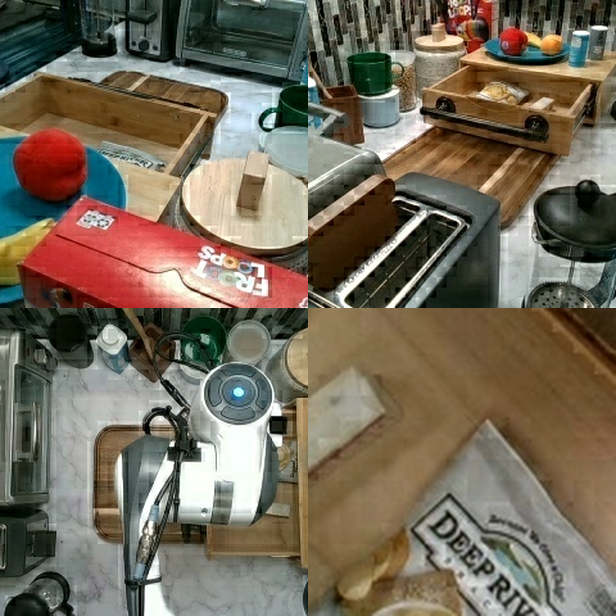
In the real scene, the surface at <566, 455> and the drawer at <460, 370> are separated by 8 cm, point to point.
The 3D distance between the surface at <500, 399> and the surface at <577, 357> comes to 5 cm.
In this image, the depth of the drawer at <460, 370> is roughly 46 cm.
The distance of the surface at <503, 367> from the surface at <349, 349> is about 9 cm.
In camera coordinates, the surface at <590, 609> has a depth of 41 cm.
